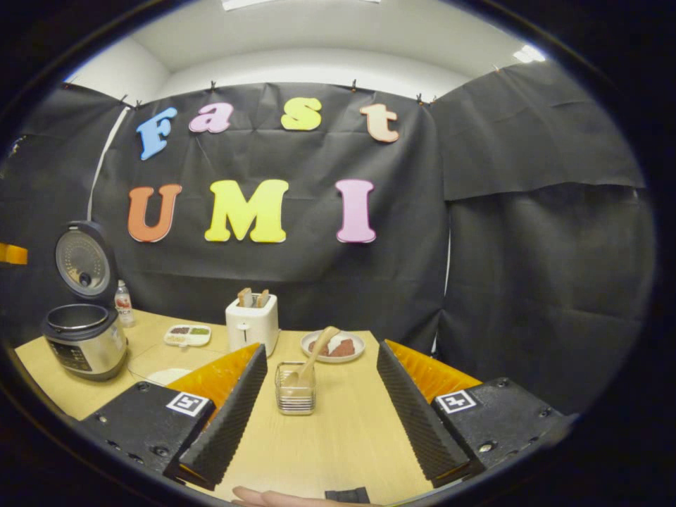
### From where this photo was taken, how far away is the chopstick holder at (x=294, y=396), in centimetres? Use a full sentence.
Measured from the camera, the chopstick holder at (x=294, y=396) is 36.5 cm away.

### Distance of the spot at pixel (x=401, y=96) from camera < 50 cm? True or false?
False

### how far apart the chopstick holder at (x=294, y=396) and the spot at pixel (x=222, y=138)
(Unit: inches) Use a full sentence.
As the crow flies, the chopstick holder at (x=294, y=396) to the spot at pixel (x=222, y=138) is 45.0 in.

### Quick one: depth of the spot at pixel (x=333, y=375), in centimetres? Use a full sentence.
From the lens, the spot at pixel (x=333, y=375) is about 51.8 cm away.

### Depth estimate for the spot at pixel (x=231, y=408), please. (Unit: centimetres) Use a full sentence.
Measured from the camera, the spot at pixel (x=231, y=408) is 6.5 cm away.

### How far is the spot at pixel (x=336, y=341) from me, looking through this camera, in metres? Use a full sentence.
Measured from the camera, the spot at pixel (x=336, y=341) is 0.715 m away.

